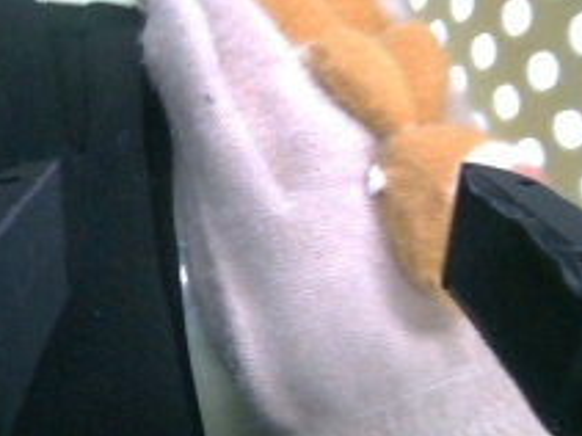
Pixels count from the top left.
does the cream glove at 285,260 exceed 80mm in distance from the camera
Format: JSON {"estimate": true}
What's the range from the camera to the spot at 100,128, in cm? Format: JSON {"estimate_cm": 14.8}
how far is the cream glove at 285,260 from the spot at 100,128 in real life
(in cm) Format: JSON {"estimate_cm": 5.9}
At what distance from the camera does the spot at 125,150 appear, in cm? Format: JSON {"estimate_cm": 14.8}
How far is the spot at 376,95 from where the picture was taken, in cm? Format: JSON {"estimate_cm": 15.0}
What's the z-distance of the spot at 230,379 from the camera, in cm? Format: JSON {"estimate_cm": 15.8}
